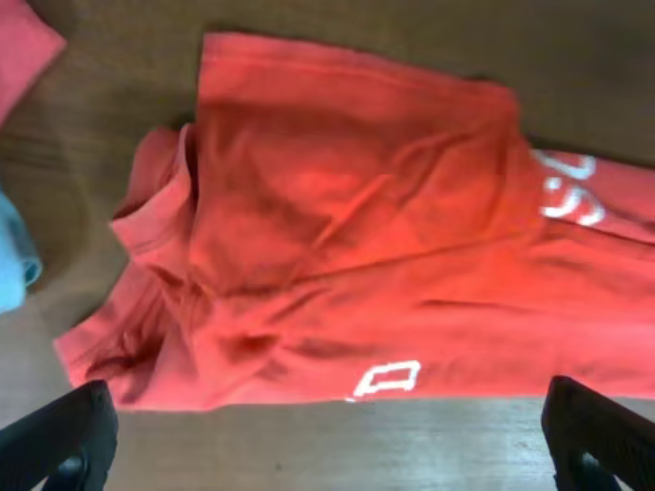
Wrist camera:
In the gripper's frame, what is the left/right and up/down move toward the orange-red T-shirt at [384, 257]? Right 2.8 centimeters / down 4.1 centimeters.
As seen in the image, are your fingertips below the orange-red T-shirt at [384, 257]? Yes.
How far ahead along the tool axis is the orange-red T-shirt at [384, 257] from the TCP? About 14.8 centimeters.
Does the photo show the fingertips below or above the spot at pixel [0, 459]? Above.
